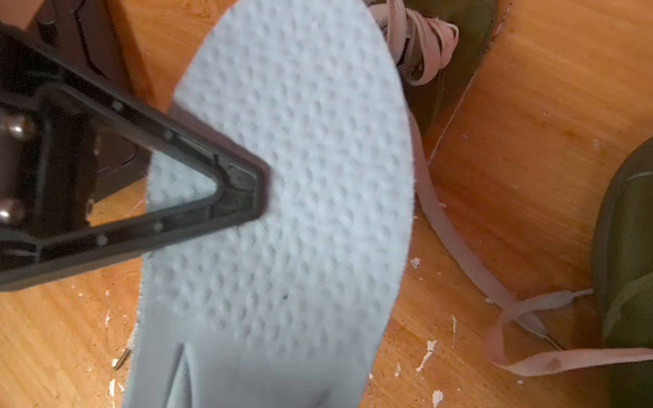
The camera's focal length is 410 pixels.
How far is the insole seen at (285, 203) from me, looking through this camera? 13.0 cm
Taking depth into account, what's the distance between the spot at pixel (324, 170) and the insole seen at (285, 203)? 1.6 cm
quick check: the spot at pixel (324, 170) or the spot at pixel (107, 393) closer to cam? the spot at pixel (324, 170)
Checking: how far is the spot at pixel (544, 282) from my camera right now? 26.6 cm
In this picture, how far from the camera is the spot at pixel (483, 396)? 24.8 cm
In this photo, does the spot at pixel (574, 105) lie less than 70 cm from the point the shot was taken from? Return a boolean. true
Please tell me the depth of the spot at pixel (502, 52) as seen from the camera. 32.8 cm
Depth of the spot at pixel (635, 7) from the viewer? 32.6 cm
